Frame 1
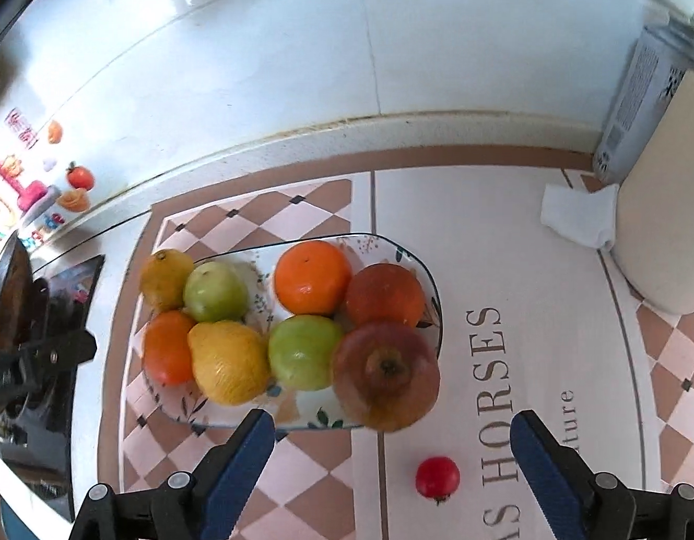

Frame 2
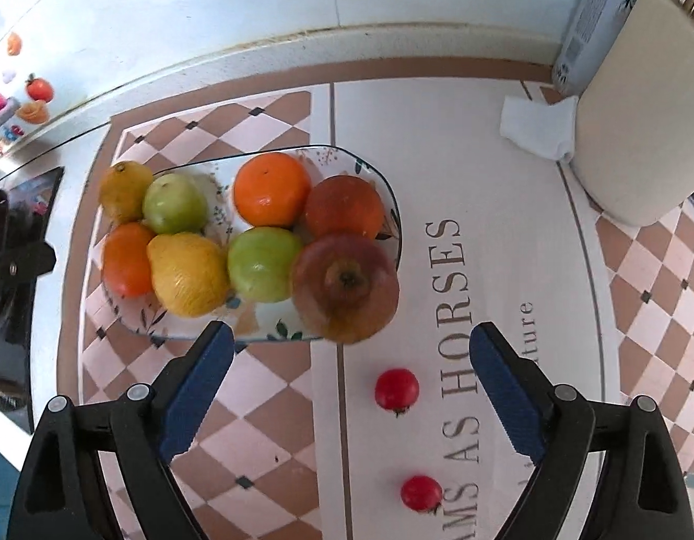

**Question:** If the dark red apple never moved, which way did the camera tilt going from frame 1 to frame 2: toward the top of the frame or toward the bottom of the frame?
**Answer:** toward the bottom of the frame

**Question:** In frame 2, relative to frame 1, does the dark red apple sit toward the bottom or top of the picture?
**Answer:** top

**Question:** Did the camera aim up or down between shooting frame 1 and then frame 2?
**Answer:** down

